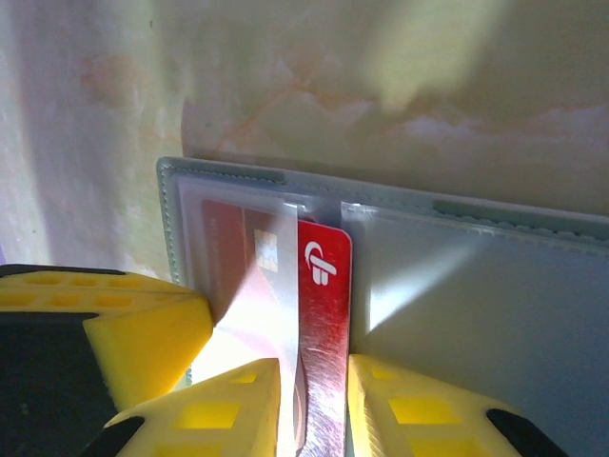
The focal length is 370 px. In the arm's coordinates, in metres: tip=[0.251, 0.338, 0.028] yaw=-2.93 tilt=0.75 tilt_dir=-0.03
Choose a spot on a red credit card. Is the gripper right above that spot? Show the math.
Red credit card: at (326, 286)
Going straight down, the gripper lands at: (331, 361)
Error right in the image ≈ -0.001 m
Error up in the image ≈ 0.022 m
Image right, in the arm's axes = (cos(yaw), sin(yaw)) = (cos(-2.93), sin(-2.93)) = (-0.978, -0.210)
Image up, in the arm's axes = (-sin(yaw), cos(yaw)) = (0.210, -0.978)
Move = error right · image right + error up · image up = -0.001 · (-0.978, -0.210) + 0.022 · (0.210, -0.978) = (0.006, -0.021) m
New position = tip + move = (0.251, 0.338) + (0.006, -0.021) = (0.257, 0.317) m
Length of the move = √(0.006² + (-0.021)²) = 0.022 m
Lined up (within 0.02 m)? 0.022 ≥ 0.02, so no
